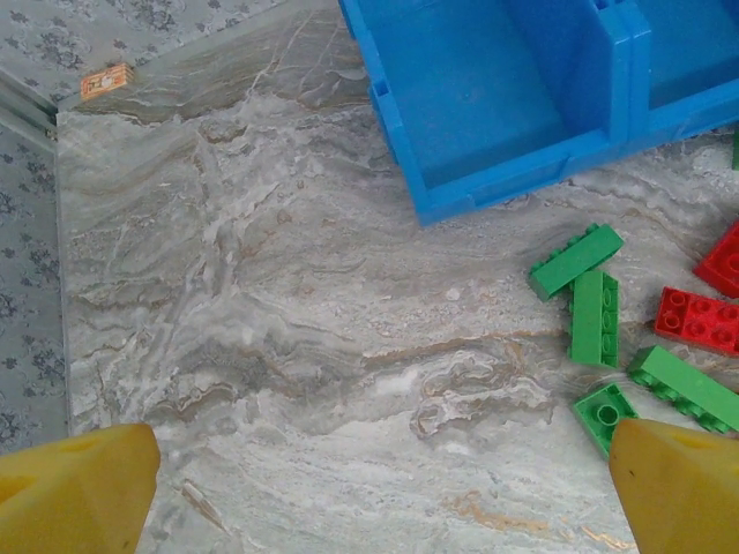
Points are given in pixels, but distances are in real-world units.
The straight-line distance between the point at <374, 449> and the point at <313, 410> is 5.8 cm.
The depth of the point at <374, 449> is 34.4 cm.
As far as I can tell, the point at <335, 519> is 33.7 cm from the camera.
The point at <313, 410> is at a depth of 36.1 cm.
